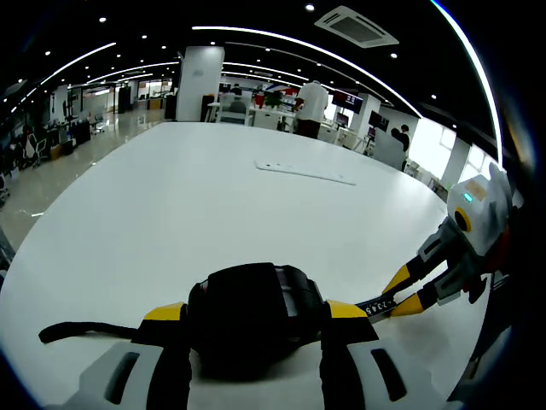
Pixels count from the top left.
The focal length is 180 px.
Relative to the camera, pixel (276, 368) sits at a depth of 0.11 m.
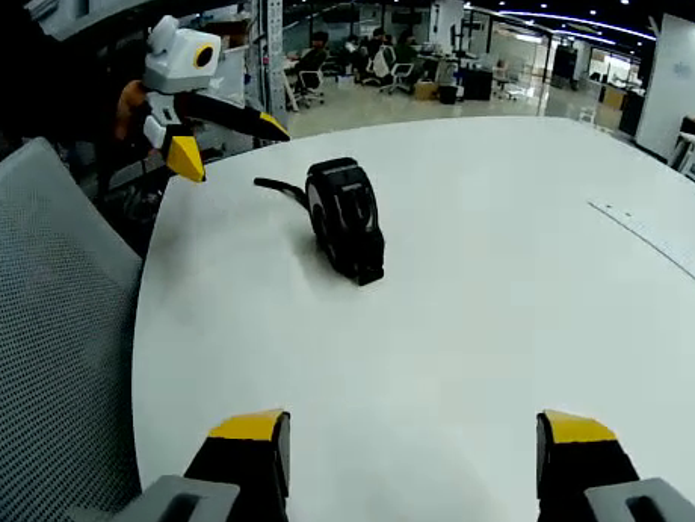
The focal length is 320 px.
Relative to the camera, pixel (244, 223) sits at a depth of 0.37 m.
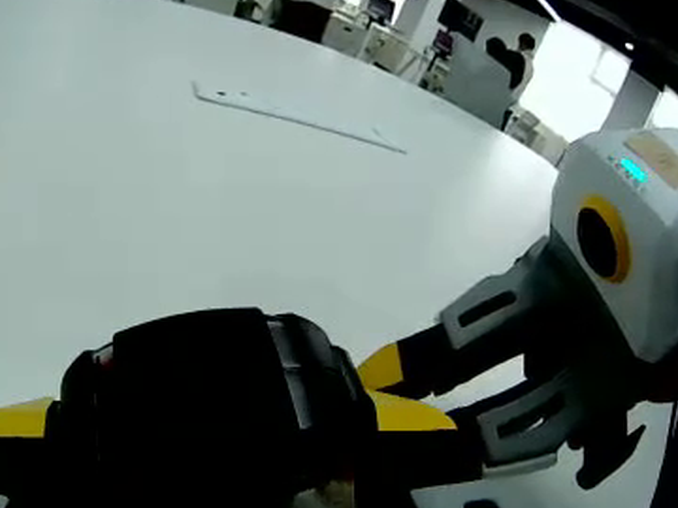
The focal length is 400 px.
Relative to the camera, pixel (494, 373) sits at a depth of 0.27 m.
